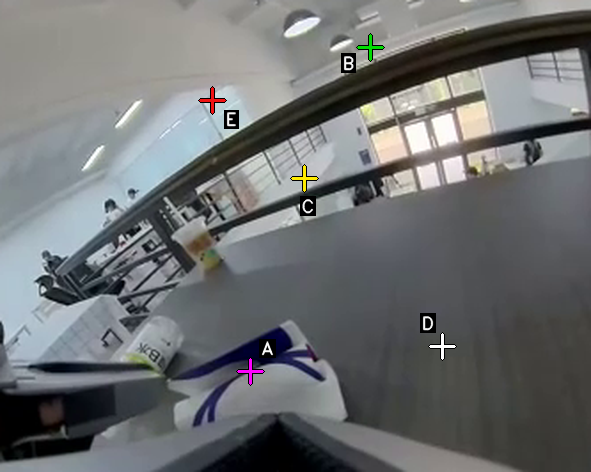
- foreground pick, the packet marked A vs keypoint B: The packet marked A
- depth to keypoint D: 0.7 feet
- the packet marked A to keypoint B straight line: 23.9 feet
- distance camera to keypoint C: 17.4 feet
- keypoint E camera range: 16.6 feet
